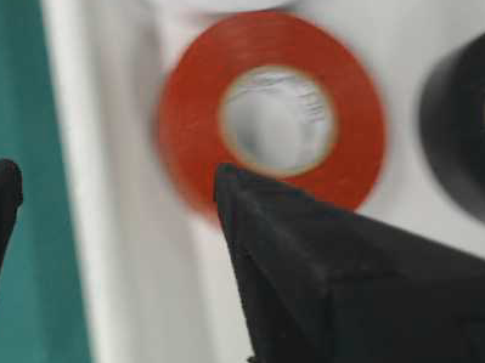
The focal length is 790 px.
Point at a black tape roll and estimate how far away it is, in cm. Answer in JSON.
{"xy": [484, 179], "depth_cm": 25.4}
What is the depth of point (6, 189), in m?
0.139
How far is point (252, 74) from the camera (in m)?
0.250
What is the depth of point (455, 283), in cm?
8.8
